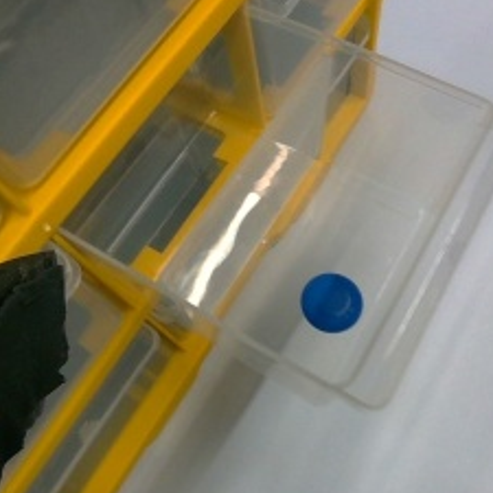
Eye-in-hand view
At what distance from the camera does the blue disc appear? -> Roughly 222 mm.
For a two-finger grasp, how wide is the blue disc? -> About 28 mm, judging by the image.
